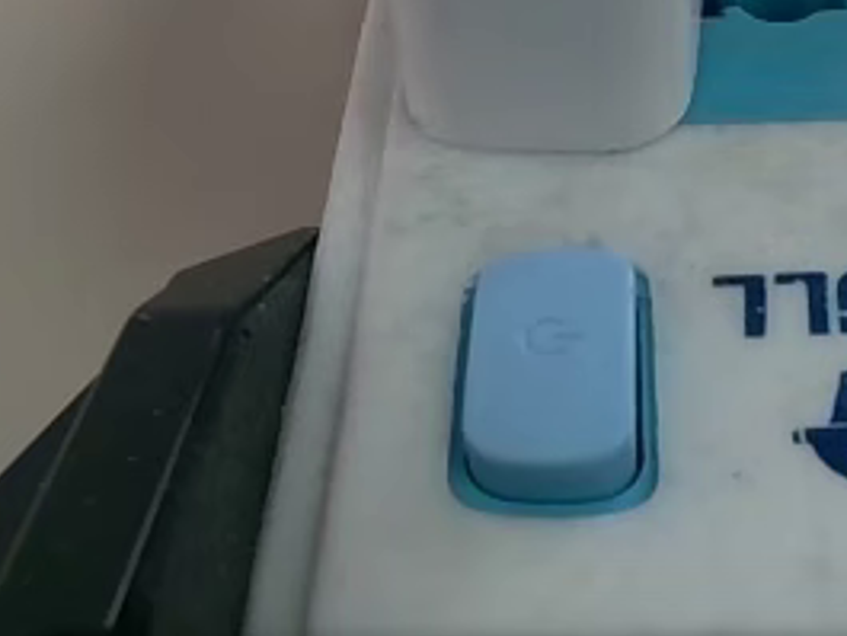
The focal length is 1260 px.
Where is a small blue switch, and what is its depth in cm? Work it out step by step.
Position in the image: (551, 433)
Edge pixels: (461, 378), (640, 378)
Apparent size = 640 - 461 = 179 px
True size ≈ 1.1 cm
Depth = focal length * true size / apparent size = 1260 * 1.1 / 179 = 7.7 cm
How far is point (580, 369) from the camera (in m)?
0.081
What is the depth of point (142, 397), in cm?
7.5
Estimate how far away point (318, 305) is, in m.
0.091
